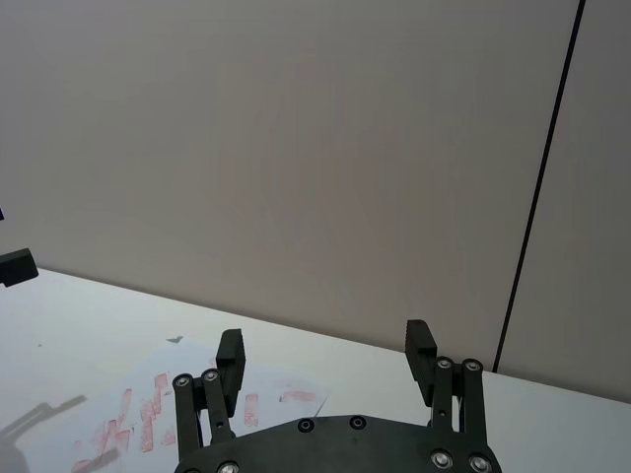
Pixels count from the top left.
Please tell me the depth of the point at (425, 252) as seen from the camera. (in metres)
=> Around 0.448 metres
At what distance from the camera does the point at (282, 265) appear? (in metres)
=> Around 0.510 metres
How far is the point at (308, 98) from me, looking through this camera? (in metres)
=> Around 0.443 metres
